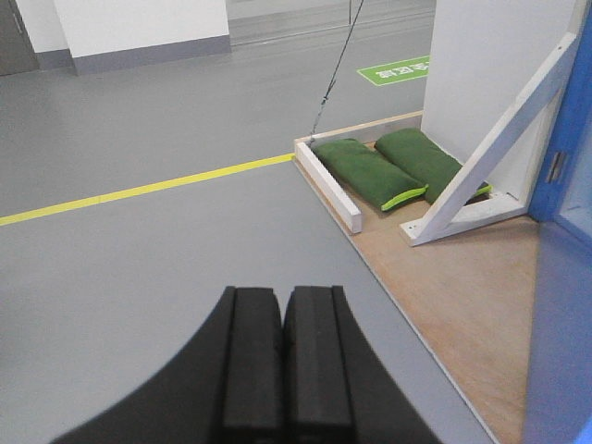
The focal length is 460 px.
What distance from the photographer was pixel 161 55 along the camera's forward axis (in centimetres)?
293.5

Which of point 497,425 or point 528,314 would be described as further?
point 528,314

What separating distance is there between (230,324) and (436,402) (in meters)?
1.04

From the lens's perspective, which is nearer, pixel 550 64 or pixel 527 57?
pixel 550 64

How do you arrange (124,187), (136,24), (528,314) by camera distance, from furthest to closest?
(136,24) > (124,187) > (528,314)

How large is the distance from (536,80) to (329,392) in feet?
4.39

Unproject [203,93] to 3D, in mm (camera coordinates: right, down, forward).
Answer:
(-439, -590, 2511)

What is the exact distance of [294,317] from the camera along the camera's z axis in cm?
11.9

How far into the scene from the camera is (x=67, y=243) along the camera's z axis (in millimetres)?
1552

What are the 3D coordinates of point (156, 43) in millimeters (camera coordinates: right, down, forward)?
(-800, -992, 2892)

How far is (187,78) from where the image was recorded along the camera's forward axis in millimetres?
2722

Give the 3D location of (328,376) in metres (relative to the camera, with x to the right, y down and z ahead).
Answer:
(0.010, 0.038, 0.099)

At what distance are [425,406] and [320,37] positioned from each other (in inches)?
105.90

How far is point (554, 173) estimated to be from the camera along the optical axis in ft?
4.38

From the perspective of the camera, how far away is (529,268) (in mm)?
1293

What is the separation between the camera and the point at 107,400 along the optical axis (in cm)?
106.2

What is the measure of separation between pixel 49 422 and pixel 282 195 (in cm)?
98.7

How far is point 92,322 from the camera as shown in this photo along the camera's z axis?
126.7cm

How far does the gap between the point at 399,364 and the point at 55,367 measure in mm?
851

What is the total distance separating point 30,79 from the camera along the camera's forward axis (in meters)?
2.86

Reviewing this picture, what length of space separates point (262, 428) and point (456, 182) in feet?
4.40

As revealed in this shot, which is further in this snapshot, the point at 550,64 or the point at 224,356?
the point at 550,64

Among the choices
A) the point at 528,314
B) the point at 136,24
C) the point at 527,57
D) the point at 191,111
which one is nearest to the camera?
the point at 528,314
